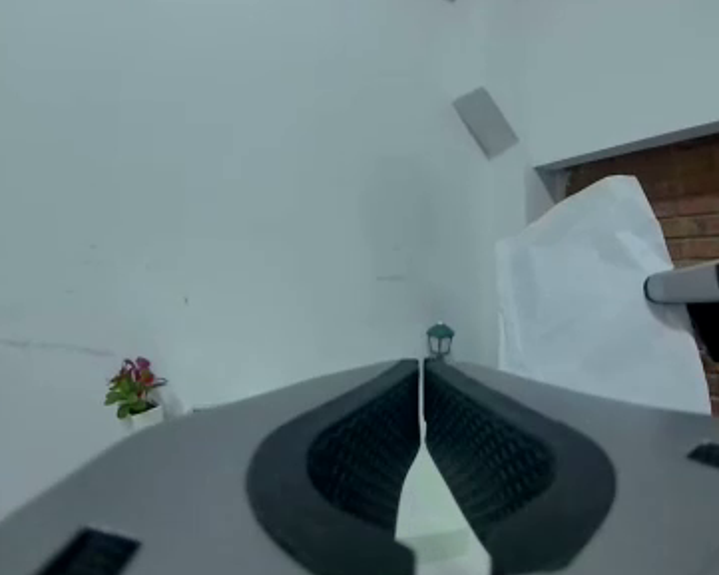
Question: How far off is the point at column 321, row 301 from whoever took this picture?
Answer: I'd say 0.726 meters.

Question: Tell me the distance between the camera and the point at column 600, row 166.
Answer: Somewhere near 0.697 meters.

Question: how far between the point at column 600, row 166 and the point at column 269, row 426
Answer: That's roughly 1.063 meters.

